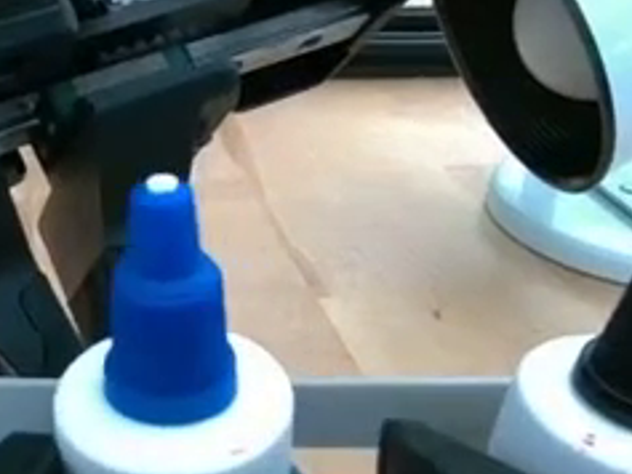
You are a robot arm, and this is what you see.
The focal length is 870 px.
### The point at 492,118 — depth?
About 36.5 centimeters.

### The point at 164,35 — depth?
About 15.0 centimeters.

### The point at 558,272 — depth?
About 33.9 centimeters.

